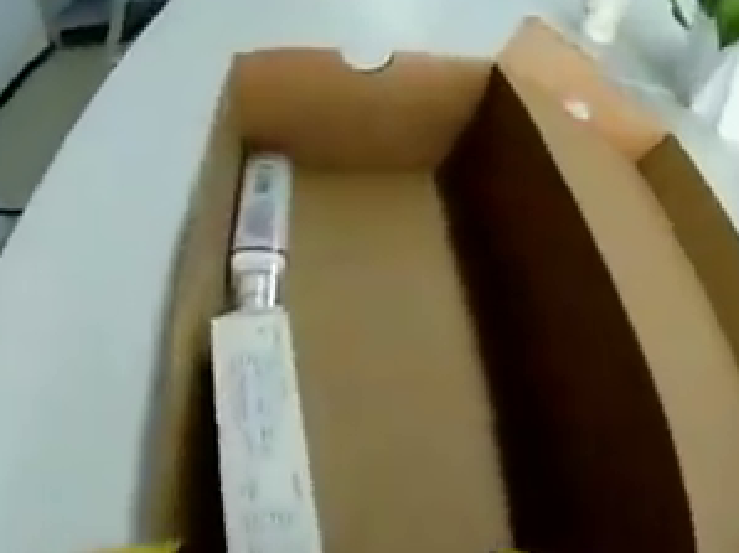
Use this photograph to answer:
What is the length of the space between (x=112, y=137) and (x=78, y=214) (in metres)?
0.084

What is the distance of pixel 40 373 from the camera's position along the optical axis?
0.726 ft

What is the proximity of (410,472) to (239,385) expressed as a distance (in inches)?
3.62

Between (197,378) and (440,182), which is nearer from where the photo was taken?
(197,378)

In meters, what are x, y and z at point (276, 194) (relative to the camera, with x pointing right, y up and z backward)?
(-0.049, 0.044, -0.272)

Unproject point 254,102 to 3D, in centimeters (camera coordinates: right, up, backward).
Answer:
(-6.6, 10.2, -28.9)

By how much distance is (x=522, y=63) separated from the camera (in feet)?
0.925

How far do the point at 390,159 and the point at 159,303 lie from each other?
0.169m

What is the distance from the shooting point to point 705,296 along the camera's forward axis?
10.95 inches

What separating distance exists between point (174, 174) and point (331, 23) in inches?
11.15

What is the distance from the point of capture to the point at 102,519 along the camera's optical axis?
0.182 meters

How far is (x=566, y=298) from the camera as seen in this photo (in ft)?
0.690

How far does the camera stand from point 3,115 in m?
1.658

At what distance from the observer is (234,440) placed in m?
0.150

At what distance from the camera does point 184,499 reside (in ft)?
0.458

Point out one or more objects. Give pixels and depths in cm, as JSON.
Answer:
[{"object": "box", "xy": [390, 388], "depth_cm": 23.8}, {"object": "long white packet", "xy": [266, 464], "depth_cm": 14.7}]

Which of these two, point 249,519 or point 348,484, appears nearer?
point 249,519
